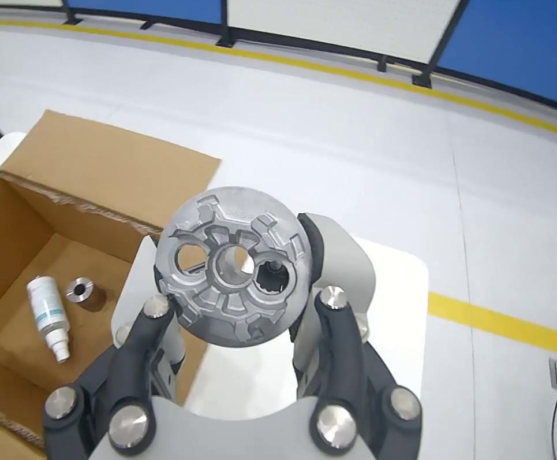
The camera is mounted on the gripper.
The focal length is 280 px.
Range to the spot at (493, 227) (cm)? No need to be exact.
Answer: 140
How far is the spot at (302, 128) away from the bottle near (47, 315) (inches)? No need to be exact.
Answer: 61
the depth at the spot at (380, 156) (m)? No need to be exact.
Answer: 1.58
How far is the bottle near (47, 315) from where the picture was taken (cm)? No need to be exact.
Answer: 35
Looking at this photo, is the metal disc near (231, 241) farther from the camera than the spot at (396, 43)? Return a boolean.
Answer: false
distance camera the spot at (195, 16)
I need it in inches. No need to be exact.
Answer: 82
